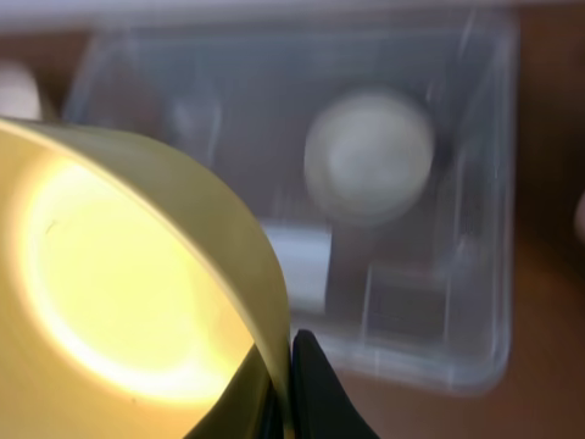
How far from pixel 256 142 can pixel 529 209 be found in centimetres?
29.9

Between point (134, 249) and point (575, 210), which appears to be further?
point (575, 210)

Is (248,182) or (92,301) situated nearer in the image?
(92,301)

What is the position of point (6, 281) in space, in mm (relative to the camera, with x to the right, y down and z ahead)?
(-97, 21, 130)

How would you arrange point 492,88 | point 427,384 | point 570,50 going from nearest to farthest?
point 492,88
point 427,384
point 570,50

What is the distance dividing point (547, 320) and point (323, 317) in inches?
7.89

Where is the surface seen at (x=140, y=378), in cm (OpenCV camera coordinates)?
(-5.5, 5.7, 14.1)

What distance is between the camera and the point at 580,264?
363mm

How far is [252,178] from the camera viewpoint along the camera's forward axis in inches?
18.30

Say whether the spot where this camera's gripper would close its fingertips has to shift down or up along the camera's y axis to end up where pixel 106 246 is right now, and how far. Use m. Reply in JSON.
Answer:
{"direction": "up", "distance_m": 0.025}

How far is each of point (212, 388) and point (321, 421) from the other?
8.4cm

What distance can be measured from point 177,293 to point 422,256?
0.312m

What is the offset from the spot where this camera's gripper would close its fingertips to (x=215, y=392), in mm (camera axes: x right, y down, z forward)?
(-24, 25, 40)

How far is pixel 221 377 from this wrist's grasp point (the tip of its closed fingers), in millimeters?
47

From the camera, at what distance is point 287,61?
0.377 meters

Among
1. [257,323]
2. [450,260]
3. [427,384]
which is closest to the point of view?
[257,323]

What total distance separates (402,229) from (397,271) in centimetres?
4.3

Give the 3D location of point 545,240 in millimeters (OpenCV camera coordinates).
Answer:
(238, 20, 376)

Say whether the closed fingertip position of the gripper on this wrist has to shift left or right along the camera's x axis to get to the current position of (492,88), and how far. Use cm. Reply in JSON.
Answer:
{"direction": "right", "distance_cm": 15.8}

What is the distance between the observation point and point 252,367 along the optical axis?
0.076 m

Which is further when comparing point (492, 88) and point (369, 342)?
point (369, 342)

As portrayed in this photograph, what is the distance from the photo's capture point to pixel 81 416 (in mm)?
133

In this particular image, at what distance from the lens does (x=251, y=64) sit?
39.0 centimetres

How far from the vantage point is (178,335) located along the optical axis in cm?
13.5

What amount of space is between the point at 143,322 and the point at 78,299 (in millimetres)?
24

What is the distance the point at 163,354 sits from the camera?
0.138 metres

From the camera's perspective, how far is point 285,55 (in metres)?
0.371
